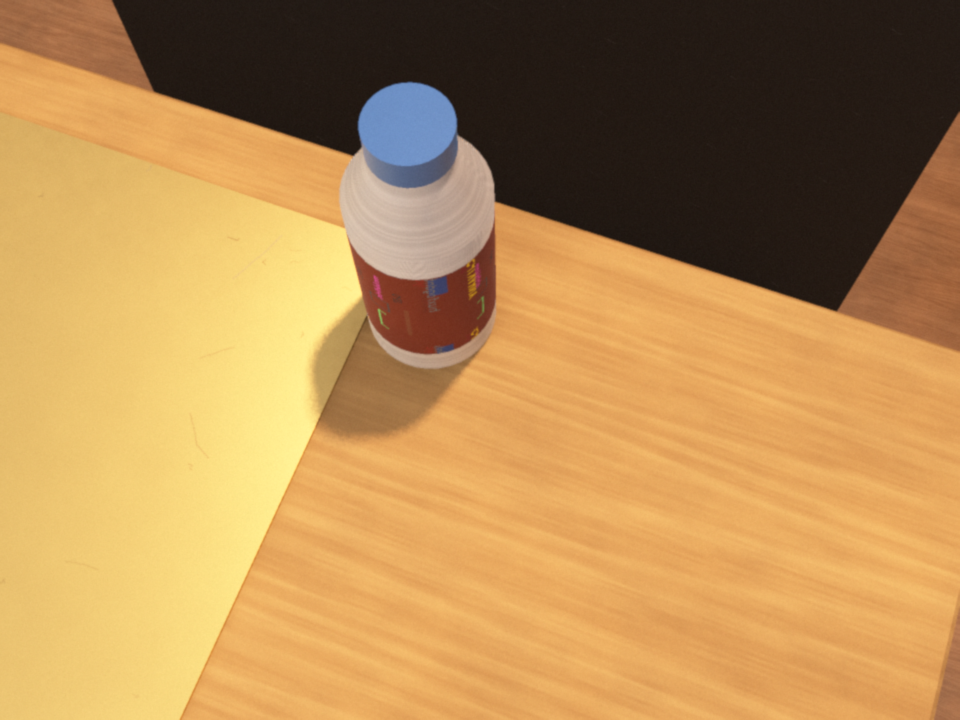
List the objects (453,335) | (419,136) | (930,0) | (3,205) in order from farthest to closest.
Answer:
(930,0) → (3,205) → (453,335) → (419,136)

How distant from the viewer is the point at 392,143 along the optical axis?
0.362m

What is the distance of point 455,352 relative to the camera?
0.469 m

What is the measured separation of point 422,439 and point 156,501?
10.5cm

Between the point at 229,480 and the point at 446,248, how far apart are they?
0.139 m

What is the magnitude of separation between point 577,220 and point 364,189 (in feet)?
2.867

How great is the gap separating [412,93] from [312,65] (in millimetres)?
830

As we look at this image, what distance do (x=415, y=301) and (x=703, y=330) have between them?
0.131 meters

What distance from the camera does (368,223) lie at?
0.389m

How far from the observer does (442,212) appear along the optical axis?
0.382 meters

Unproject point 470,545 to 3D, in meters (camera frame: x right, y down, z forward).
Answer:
(-0.004, 0.070, 0.453)

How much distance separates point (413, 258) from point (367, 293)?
51 mm

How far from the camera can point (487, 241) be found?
1.347ft

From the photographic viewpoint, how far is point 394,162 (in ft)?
1.179

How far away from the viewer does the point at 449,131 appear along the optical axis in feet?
1.191

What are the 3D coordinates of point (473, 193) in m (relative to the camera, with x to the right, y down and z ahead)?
(-0.002, -0.054, 0.389)

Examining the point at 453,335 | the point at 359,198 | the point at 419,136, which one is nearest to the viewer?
the point at 419,136

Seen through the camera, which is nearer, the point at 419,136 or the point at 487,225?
the point at 419,136

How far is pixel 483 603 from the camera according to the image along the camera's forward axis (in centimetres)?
44.5

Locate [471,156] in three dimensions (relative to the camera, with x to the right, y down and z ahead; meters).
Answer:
(-0.003, -0.067, 0.392)

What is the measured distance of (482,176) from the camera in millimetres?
395

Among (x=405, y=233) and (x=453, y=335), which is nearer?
(x=405, y=233)

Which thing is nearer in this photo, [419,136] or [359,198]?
[419,136]
